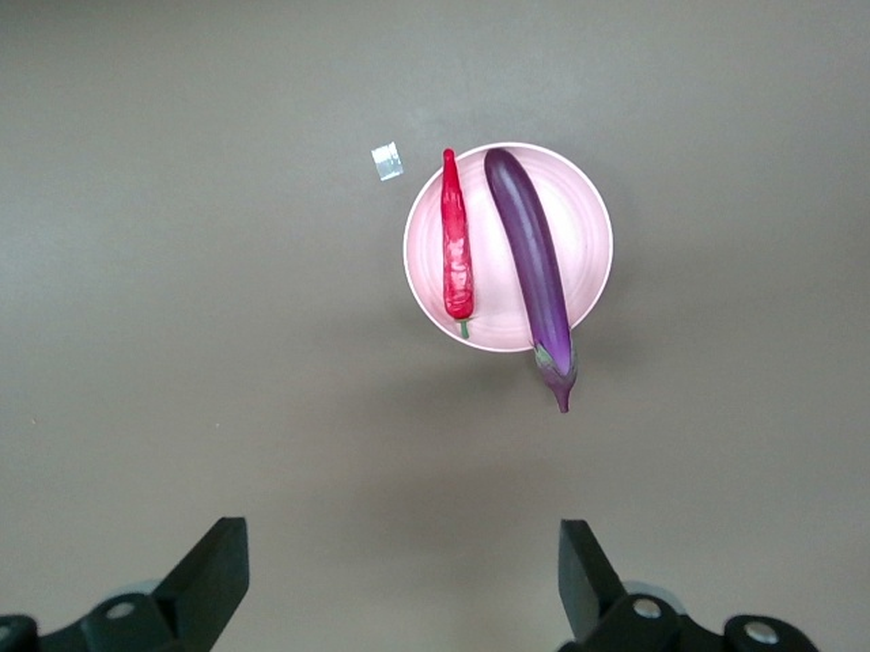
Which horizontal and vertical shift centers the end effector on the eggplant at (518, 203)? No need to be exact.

80 millimetres right, 149 millimetres up.

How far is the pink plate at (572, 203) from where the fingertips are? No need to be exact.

~406 millimetres.

